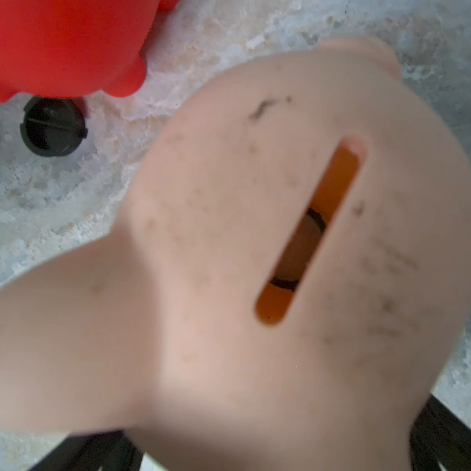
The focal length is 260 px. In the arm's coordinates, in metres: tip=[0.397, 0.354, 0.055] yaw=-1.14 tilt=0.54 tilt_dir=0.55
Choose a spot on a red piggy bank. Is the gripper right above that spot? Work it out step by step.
Red piggy bank: at (46, 48)
Spot straight below the gripper: (271, 340)
Error right in the picture ≈ -0.078 m
Error up in the picture ≈ 0.111 m
Picture right, in the arm's axes = (cos(yaw), sin(yaw)) = (cos(-1.14), sin(-1.14)) = (0.418, -0.909)
Picture up, in the arm's axes = (-sin(yaw), cos(yaw)) = (0.909, 0.418)
Move = error right × picture right + error up × picture up = -0.078 × (0.418, -0.909) + 0.111 × (0.909, 0.418) = (0.068, 0.117) m
New position = tip + move = (0.397, 0.354) + (0.068, 0.117) = (0.465, 0.471) m
Length of the move = √(0.068² + 0.117²) = 0.135 m
Lined up (within 0.02 m)? 0.135 ≥ 0.02, so no
